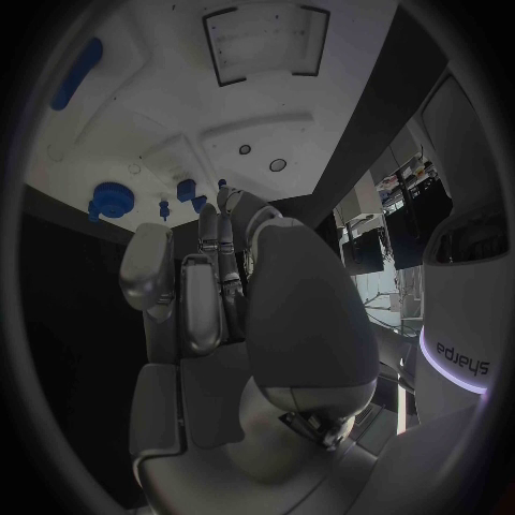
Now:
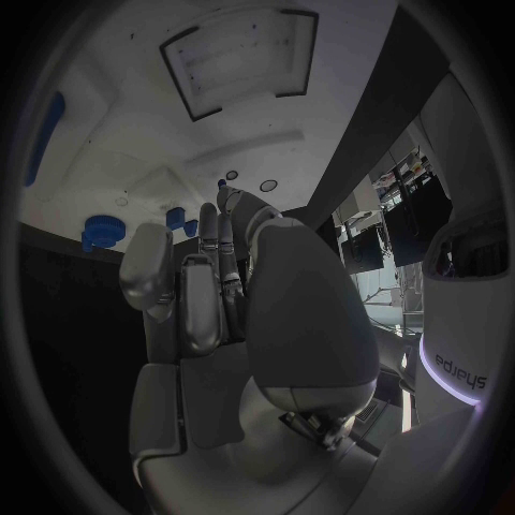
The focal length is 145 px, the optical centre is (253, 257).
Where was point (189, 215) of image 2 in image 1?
[199, 189]
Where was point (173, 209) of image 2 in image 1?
[185, 181]
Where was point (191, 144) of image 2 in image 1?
[211, 114]
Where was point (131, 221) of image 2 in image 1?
[141, 192]
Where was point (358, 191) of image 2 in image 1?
[361, 190]
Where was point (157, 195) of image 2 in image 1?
[171, 164]
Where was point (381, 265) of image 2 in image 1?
[381, 268]
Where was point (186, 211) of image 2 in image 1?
[197, 185]
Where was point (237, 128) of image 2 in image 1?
[254, 103]
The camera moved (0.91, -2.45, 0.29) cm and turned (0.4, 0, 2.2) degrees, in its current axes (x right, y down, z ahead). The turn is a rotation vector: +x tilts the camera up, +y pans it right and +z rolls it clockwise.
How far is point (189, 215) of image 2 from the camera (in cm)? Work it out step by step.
Same point in image 1: (199, 189)
Lens distortion: too large to triangulate
Estimated depth: about 18.0 cm
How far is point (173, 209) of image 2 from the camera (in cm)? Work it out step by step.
Same point in image 1: (185, 181)
Lens distortion: too large to triangulate
Estimated depth: about 15.6 cm
